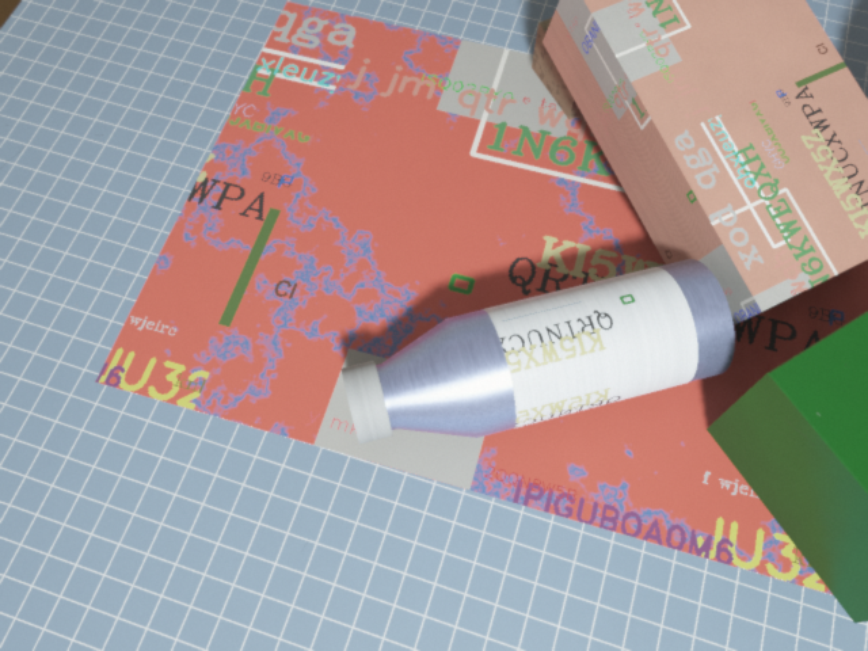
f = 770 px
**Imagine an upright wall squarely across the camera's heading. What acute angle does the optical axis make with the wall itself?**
25 deg

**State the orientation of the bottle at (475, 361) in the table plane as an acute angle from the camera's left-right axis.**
15 deg

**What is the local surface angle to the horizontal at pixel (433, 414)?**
58 deg

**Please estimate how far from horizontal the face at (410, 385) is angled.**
24 deg

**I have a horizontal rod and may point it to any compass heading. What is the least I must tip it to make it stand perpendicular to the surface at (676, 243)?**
0 deg

